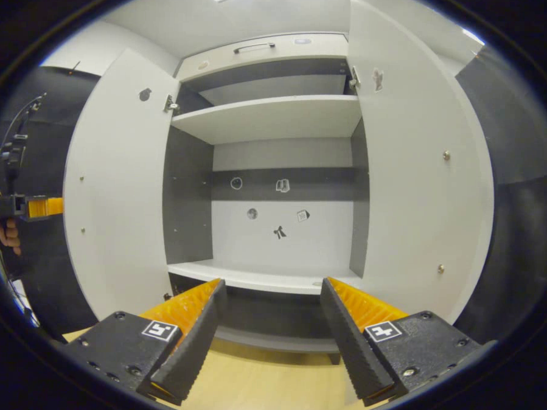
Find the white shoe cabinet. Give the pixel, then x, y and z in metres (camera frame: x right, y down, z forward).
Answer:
(271,225), at (-0.006, 0.074, 0.602)

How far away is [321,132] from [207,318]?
0.53m

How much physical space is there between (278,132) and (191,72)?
1.121 ft

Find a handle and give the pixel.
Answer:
(254, 45)

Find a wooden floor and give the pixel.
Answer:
(259, 384)

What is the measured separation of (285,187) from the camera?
1.956 feet

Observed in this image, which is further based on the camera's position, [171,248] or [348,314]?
[171,248]

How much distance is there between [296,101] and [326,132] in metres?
0.17

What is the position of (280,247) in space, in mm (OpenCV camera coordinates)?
(21, 151, 594)

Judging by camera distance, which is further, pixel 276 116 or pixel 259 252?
pixel 259 252

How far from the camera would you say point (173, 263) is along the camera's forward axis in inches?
17.79

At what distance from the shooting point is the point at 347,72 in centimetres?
35.1

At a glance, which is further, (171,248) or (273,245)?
(273,245)

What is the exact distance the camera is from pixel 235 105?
0.37 metres

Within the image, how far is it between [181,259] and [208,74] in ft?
1.90

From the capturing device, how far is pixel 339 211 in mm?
551

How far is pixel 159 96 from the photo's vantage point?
359 millimetres

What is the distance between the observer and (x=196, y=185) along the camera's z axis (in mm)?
558

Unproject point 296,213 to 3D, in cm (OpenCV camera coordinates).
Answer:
(6.8, 2.8, 58.7)

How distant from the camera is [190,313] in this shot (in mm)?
92
